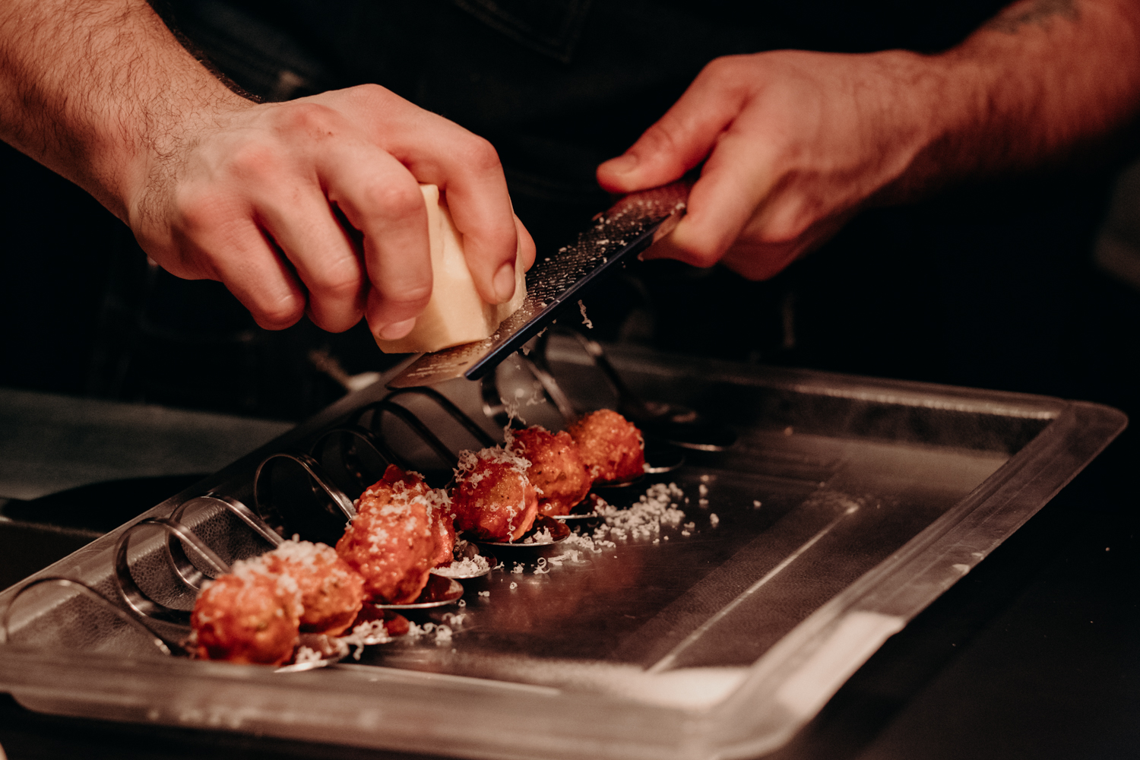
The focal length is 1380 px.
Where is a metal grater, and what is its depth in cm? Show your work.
Position in the image: (558, 283)
Edges: (392, 387), (688, 182)
Size in the image = √((688 - 392)² + (387 - 182)²) = 360 px
Actual size ≈ 13.7 cm
Depth = focal length · actual size / size in the image = 1380 · 13.7 / 360 = 52.5 cm
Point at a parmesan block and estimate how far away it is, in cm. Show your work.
Position in the image: (453, 292)
Edges: (437, 187), (451, 346)
Size in the image = √((451 - 437)² + (346 - 187)²) = 160 px
Actual size ≈ 5.6 cm
Depth = focal length · actual size / size in the image = 1380 · 5.6 / 160 = 48.3 cm
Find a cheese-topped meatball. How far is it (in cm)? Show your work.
Position in the image: (391, 541)
Edges: (387, 482), (392, 603)
Size in the image = √((392 - 387)² + (603 - 482)²) = 121 px
Actual size ≈ 4.2 cm
Depth = focal length · actual size / size in the image = 1380 · 4.2 / 121 = 47.9 cm
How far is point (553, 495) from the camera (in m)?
0.55
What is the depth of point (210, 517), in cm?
52.0
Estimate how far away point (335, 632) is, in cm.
46.0
